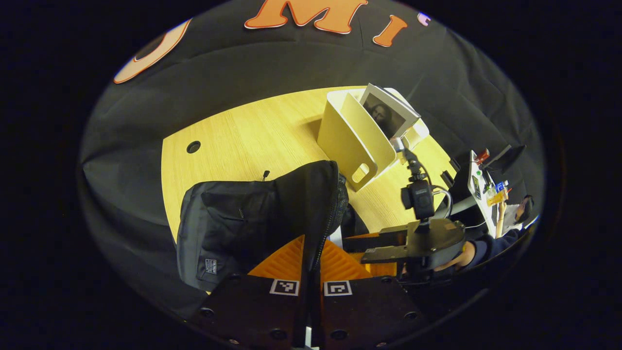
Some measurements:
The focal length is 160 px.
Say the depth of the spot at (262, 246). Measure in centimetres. 28.6 cm.
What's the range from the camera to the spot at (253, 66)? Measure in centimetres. 36.0 cm.
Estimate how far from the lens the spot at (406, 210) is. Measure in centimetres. 43.2 cm.
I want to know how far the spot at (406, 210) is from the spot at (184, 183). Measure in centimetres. 72.2 cm.
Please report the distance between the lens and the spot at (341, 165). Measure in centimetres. 43.7 cm.
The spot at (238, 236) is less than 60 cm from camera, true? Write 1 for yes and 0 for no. 1
